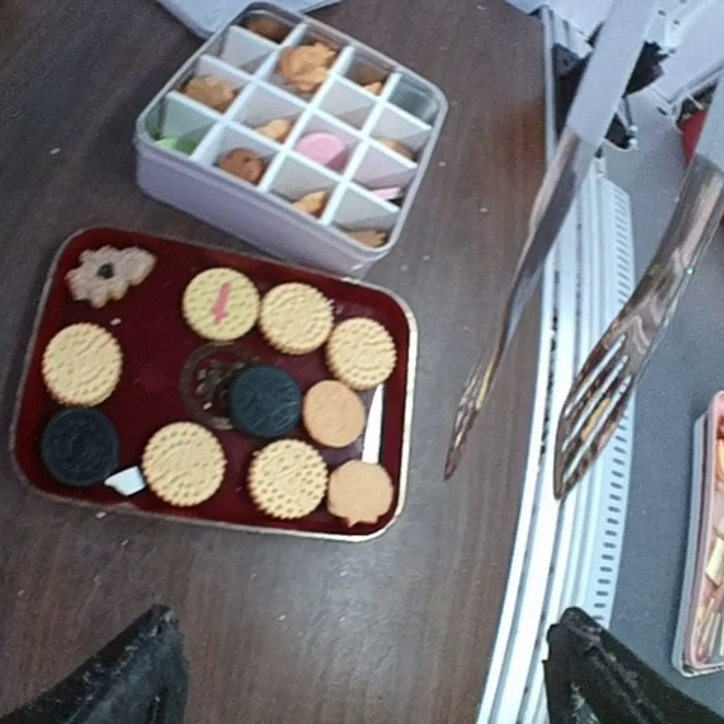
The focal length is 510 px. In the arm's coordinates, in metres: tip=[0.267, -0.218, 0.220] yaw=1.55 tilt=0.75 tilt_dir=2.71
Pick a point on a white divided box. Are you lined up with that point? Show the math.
White divided box: at (370, 187)
Spot straight below the gripper: (241, 549)
Offset right in the picture ≈ 0.073 m
Offset up in the picture ≈ 0.249 m
Picture right, in the arm's axes = (cos(yaw), sin(yaw)) = (cos(1.55), sin(1.55)) = (0.021, 1.000)
Picture up, in the arm's axes = (-sin(yaw), cos(yaw)) = (-1.000, 0.021)
Move = offset right × picture right + offset up × picture up = 0.073 × (0.021, 1.000) + 0.249 × (-1.000, 0.021) = (-0.247, 0.078) m
Goal = tip + move = (0.267, -0.218) + (-0.247, 0.078) = (0.020, -0.140) m
Length of the move = √((-0.247)² + 0.078²) = 0.259 m
Lined up (within 0.02 m)? 0.259 ≥ 0.02, so no
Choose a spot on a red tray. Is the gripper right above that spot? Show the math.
Red tray: at (153, 332)
Spot straight below the gripper: (241, 549)
Offset right in the picture ≈ -0.063 m
Offset up in the picture ≈ 0.128 m
Picture right, in the arm's axes = (cos(yaw), sin(yaw)) = (cos(1.55), sin(1.55)) = (0.021, 1.000)
Picture up, in the arm's axes = (-sin(yaw), cos(yaw)) = (-1.000, 0.021)
Move = offset right × picture right + offset up × picture up = -0.063 × (0.021, 1.000) + 0.128 × (-1.000, 0.021) = (-0.129, -0.060) m
Goal = tip + move = (0.267, -0.218) + (-0.129, -0.060) = (0.138, -0.278) m
Length of the move = √((-0.129)² + (-0.060)²) = 0.142 m
Lined up (within 0.02 m)? 0.142 ≥ 0.02, so no
